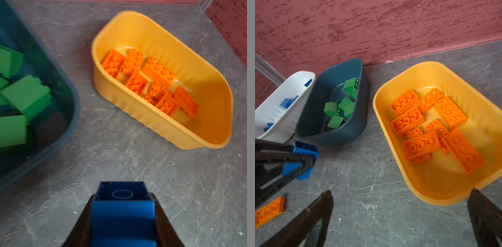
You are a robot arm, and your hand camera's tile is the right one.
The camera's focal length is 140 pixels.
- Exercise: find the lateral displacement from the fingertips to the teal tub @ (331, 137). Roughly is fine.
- left by 14 centimetres
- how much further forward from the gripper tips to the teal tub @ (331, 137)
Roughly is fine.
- 19 centimetres
